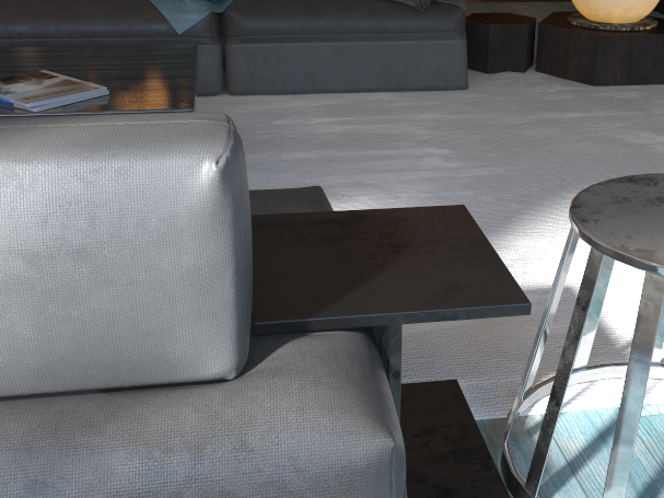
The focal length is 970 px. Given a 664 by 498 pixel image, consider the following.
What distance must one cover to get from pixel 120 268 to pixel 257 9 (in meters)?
2.98

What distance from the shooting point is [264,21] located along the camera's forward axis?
156 inches

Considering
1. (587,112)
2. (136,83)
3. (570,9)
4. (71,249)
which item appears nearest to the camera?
(71,249)

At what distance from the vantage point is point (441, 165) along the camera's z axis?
3.23 meters

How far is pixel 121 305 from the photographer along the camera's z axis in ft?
3.94

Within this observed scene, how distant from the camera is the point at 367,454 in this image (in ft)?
3.87

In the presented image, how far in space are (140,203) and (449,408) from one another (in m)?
0.90

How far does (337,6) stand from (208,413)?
3.09 metres

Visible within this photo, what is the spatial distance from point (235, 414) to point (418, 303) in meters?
0.36

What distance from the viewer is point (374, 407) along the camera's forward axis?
124 cm

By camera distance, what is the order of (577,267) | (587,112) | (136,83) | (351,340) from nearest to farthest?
(351,340) < (577,267) < (136,83) < (587,112)

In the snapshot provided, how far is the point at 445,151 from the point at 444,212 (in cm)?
162

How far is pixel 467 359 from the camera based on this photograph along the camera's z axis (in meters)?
2.05

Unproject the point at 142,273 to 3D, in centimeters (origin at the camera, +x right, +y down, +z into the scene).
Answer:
(-23, 3, 119)

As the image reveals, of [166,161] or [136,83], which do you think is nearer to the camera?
[166,161]

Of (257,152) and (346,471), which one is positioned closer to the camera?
(346,471)

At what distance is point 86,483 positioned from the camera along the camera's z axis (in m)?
1.15

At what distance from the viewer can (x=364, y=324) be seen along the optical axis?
1414 millimetres

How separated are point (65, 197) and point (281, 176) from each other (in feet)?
6.47

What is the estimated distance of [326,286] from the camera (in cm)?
150

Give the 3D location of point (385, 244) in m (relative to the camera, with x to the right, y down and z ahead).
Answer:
(0.09, -0.01, 1.64)

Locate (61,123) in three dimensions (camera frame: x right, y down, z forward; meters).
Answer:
(-0.34, -0.16, 1.26)

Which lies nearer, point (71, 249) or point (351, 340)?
point (71, 249)
